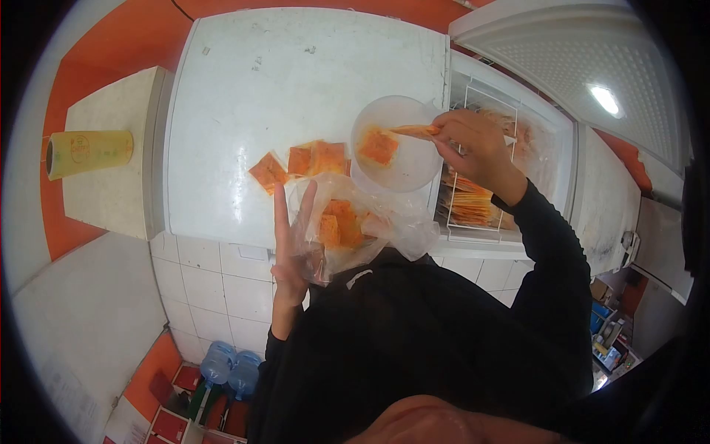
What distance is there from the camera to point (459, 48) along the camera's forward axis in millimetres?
493

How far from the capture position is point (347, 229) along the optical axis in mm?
503

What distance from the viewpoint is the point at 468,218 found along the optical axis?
28.18 inches

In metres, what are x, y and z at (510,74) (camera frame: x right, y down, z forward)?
(0.546, -0.498, 0.519)

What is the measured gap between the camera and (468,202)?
0.72 meters

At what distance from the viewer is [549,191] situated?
73.2 centimetres

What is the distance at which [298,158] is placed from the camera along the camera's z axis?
463mm

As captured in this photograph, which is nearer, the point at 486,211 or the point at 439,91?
the point at 439,91

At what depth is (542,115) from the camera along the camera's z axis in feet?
1.99

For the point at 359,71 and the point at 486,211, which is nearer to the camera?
the point at 359,71

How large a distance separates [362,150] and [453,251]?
0.45 m

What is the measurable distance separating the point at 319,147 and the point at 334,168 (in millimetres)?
57

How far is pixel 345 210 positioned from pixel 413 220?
151 mm

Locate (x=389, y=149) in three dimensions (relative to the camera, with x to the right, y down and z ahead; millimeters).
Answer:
(83, -153, 479)

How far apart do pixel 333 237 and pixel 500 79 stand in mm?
749

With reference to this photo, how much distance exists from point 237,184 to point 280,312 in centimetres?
32.4

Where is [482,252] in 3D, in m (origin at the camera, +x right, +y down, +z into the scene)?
(0.465, 0.116, 0.707)

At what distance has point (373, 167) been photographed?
0.49 meters

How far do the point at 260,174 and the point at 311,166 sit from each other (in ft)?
0.38

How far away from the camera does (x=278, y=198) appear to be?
0.876 feet
